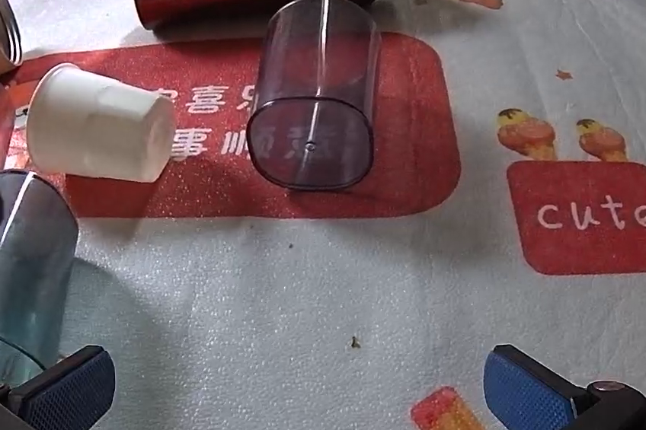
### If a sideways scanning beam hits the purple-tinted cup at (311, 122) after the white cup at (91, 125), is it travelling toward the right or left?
right

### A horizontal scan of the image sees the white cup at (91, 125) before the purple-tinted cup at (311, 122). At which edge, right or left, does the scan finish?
right

